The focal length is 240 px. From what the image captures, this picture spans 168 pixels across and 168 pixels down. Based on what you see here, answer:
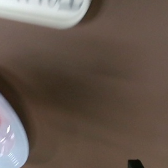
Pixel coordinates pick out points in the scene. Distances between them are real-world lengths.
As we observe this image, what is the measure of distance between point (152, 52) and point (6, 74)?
0.693 ft

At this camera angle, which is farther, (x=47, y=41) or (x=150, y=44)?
(x=47, y=41)

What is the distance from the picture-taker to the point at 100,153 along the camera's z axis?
13.81 inches

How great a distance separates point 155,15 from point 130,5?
2.4cm

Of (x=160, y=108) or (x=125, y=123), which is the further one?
(x=125, y=123)

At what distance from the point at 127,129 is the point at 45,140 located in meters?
0.15

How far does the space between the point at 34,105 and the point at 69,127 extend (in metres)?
0.06

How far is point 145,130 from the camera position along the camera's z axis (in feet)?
0.96

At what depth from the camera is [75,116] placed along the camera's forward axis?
0.33 meters

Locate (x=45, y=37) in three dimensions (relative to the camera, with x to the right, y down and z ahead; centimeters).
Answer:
(-4.5, -5.6, 28.4)

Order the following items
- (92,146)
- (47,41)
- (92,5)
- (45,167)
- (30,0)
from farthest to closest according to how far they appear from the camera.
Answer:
(45,167), (92,146), (47,41), (30,0), (92,5)

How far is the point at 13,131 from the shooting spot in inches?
14.17

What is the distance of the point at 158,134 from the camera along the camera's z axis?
0.947 feet

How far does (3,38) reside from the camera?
1.030ft

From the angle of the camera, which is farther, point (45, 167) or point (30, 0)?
point (45, 167)

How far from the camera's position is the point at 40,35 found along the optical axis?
0.29 meters

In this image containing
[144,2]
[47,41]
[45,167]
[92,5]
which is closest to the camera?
[144,2]

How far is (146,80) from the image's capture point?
258mm

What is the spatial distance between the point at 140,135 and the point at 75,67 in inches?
4.58

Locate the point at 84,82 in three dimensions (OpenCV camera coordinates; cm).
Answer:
(0.0, -0.2, 29.4)

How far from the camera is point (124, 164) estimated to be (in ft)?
1.12

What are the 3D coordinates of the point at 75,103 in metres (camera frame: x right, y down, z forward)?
(-0.011, 0.025, 0.319)

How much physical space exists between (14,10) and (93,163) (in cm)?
24.4
